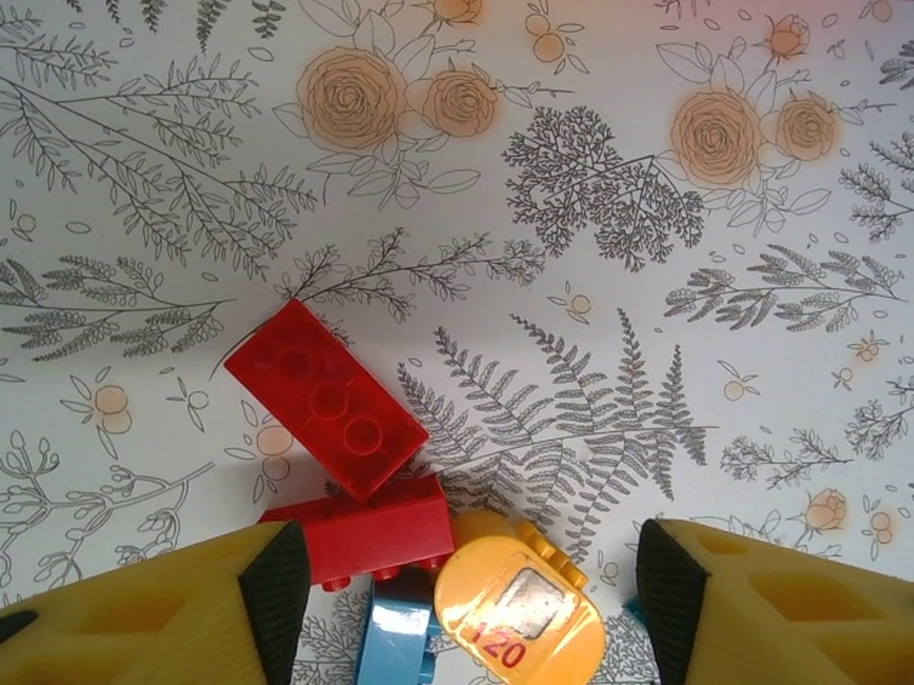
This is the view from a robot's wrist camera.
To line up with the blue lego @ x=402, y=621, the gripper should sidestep left.
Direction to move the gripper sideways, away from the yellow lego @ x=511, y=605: left.
